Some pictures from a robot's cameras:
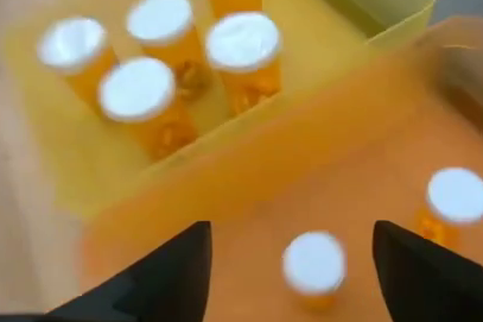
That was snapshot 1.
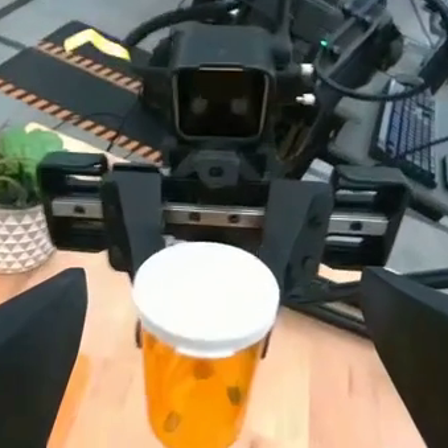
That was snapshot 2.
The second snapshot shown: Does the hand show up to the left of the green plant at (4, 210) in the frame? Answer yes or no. no
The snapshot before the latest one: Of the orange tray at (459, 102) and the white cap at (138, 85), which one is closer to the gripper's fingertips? the white cap
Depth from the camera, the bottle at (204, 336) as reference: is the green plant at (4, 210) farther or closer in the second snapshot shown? farther
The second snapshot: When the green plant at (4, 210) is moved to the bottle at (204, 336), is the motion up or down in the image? down
